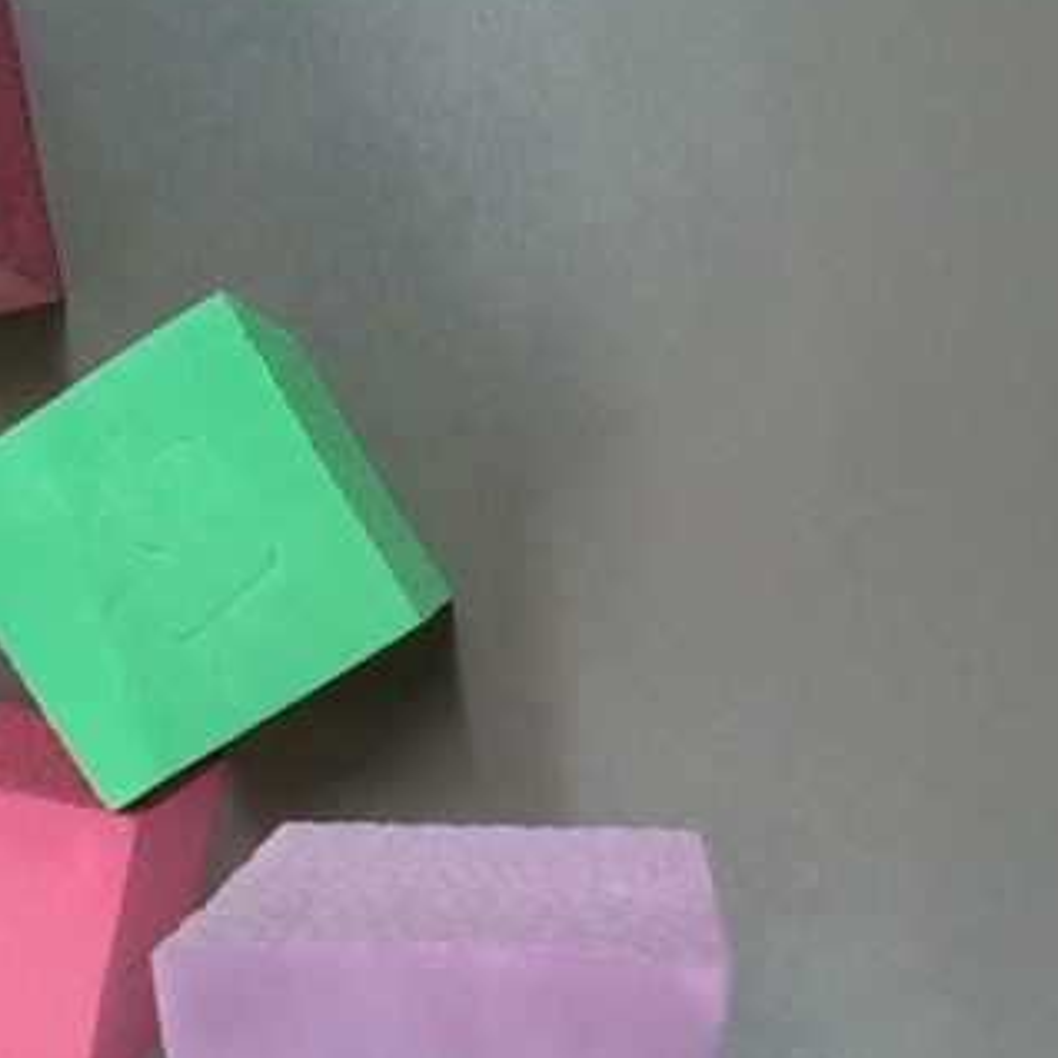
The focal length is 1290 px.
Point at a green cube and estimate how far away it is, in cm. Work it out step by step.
Pixel: (171, 543)
Opposite edges: (73, 382), (285, 709)
Apparent size = sqrt((285 - 73)^2 + (709 - 382)^2) = 390 px
True size: about 6.0 cm
Distance from the camera = focal length * true size / apparent size = 1290 * 6.0 / 390 = 19.8 cm
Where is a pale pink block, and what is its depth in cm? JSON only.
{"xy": [447, 1053], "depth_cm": 13.2}
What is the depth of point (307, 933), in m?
0.133
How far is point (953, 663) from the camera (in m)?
0.267
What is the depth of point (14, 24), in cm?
24.9
